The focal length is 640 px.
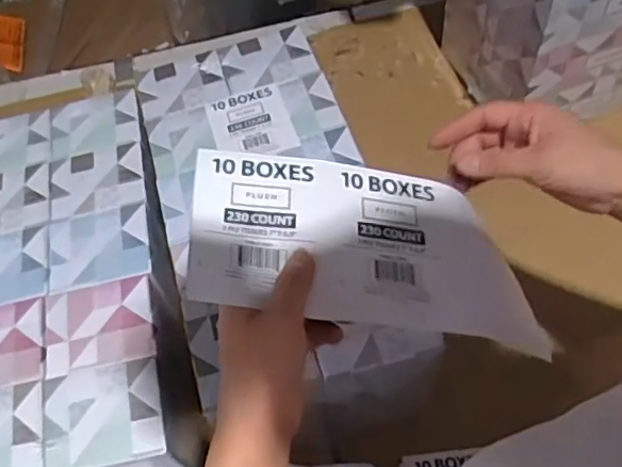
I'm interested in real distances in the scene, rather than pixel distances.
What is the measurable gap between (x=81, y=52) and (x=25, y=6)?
0.582ft

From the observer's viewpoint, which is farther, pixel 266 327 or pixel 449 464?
pixel 449 464

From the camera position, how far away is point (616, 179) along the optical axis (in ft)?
1.420

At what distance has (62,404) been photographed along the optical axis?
0.528 meters

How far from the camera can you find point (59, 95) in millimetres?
977

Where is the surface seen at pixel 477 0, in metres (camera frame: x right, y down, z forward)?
(0.200, -0.287, 0.807)

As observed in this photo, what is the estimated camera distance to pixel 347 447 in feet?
2.185

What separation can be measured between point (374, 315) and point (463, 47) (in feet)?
1.975

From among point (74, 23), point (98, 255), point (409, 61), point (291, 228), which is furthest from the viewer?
point (74, 23)

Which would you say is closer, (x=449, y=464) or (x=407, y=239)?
(x=407, y=239)

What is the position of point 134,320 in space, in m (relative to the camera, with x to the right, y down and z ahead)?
(-0.161, 0.079, 0.564)

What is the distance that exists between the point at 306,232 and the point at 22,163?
415 mm

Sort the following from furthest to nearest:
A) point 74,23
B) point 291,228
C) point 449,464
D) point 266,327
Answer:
point 74,23 > point 449,464 > point 291,228 > point 266,327

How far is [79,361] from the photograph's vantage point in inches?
21.52

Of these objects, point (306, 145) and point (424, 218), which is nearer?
point (424, 218)

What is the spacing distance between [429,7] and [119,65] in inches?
19.77

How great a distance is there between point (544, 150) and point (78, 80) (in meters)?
0.776

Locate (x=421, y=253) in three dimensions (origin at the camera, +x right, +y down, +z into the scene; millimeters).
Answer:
(69, 12, 431)

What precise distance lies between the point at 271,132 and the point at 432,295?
0.296 m

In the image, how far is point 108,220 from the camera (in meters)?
0.620

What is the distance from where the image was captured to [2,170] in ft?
2.178

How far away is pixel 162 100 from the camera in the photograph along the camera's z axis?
2.296 ft

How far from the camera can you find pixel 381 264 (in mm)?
419
